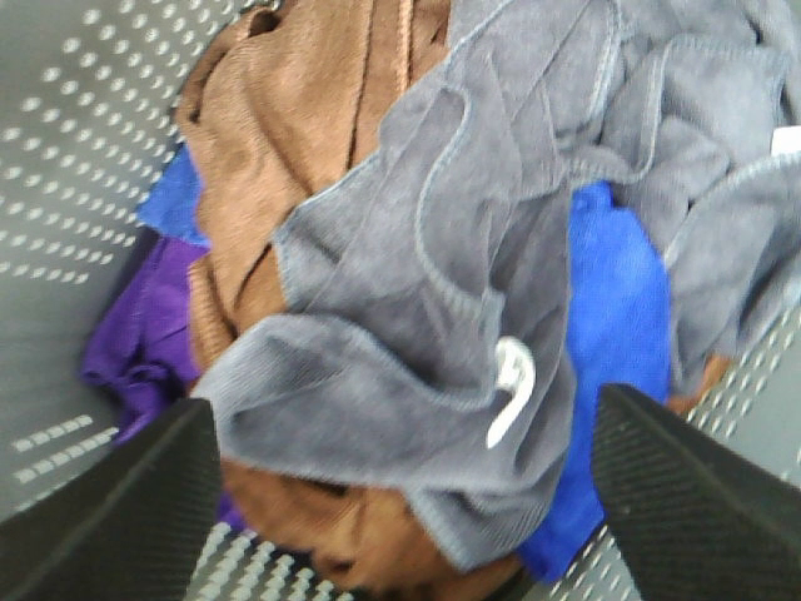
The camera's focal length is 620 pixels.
the brown cloth seen at (x=290, y=93) relative to the jaws, all three axes please
In millimeters, please. Reply in plain English.

To get to the brown cloth seen at (x=290, y=93): 41 millimetres to the left, 52 millimetres up and 158 millimetres forward.

how far do the fingers have to go forward to get to the blue cloth seen at (x=618, y=319)
In millimeters, please. Tell me briefly.

Estimated 127 millimetres.

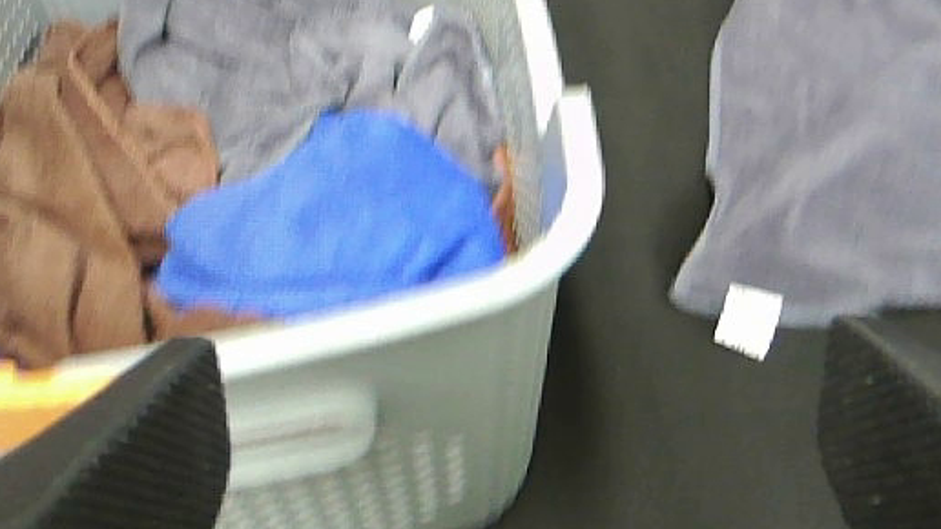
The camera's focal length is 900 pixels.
how far do the fingers have to go forward to get to the blue cloth seen at (x=369, y=212)
In millimeters, please. Tell me briefly.

Estimated 265 millimetres.

